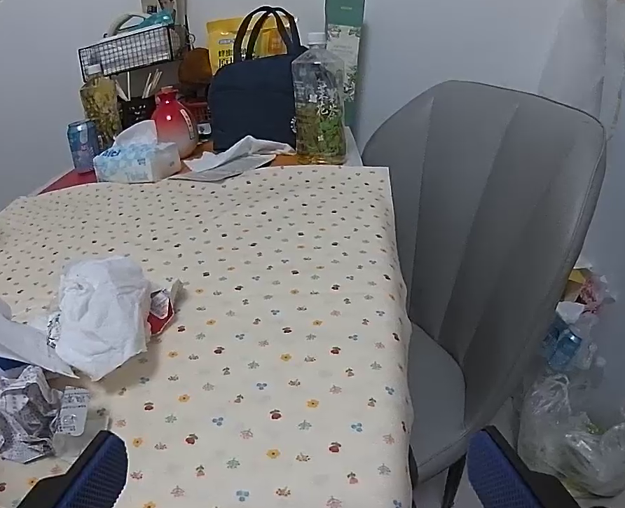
Estimate the distance from the camera to point [183, 442]. Round it. Reply in plain English.
In camera coordinates, point [183, 442] has a depth of 24 centimetres.
Estimate the distance from the camera to point [47, 394]. Round it. Reply in plain English.
In camera coordinates, point [47, 394] has a depth of 22 centimetres.
Estimate the distance from the camera to point [438, 305]. Round it. Reply in plain English.
In camera coordinates, point [438, 305] has a depth of 77 centimetres.
Estimate the distance from the camera to point [516, 242]. Round it. Reply in plain English.
In camera coordinates, point [516, 242] has a depth of 58 centimetres.
Estimate the distance from the camera to point [288, 55]. Round it. Reply in plain English.
In camera coordinates, point [288, 55] has a depth of 76 centimetres.
Estimate the distance from the camera to point [586, 291]. Round it. Reply in plain English.
In camera coordinates, point [586, 291] has a depth of 106 centimetres.
